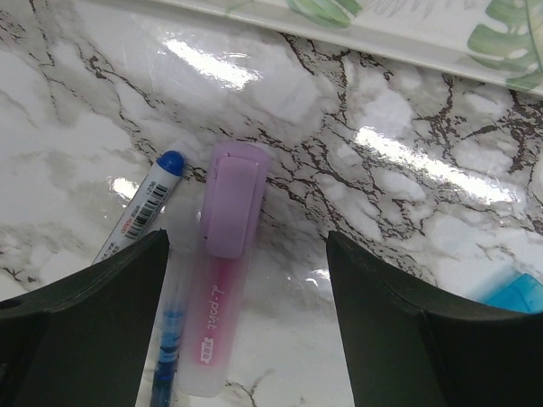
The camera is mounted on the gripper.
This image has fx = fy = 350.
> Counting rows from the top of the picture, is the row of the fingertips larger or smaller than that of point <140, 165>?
Larger.
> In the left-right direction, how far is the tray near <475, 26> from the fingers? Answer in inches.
3.4 in right.
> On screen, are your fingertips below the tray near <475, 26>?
Yes.
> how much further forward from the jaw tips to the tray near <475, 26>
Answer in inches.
About 2.1 in.
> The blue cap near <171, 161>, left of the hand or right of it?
Left.
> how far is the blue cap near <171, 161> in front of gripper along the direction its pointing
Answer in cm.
About 1.9 cm.
